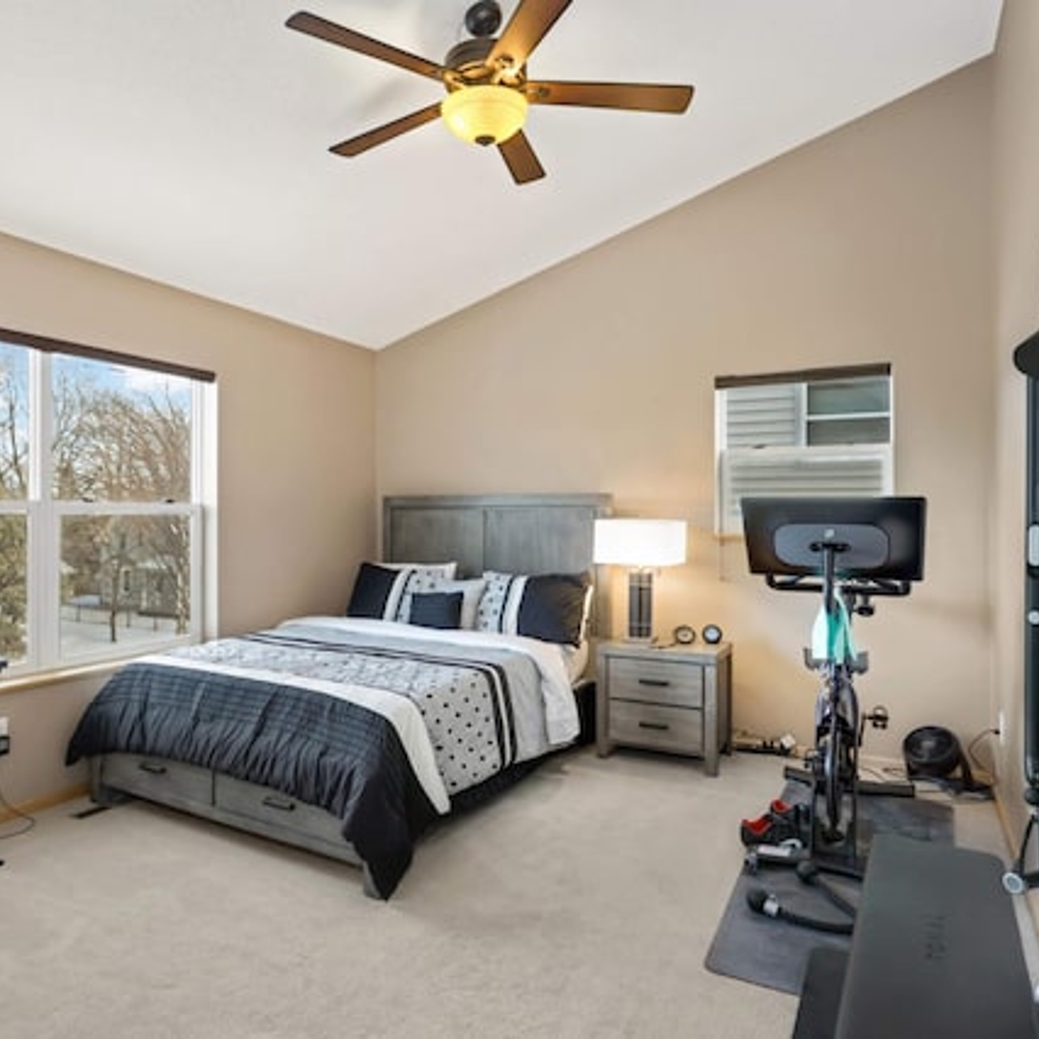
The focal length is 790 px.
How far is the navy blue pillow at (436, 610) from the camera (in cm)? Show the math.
Edges: (409, 610), (462, 610)
Actual span ≈ 29.8 cm
Apparent span = 462 - 409 = 53 px
Distance = focal length × actual span / apparent span = 790 × 29.8 / 53 = 444.2 cm
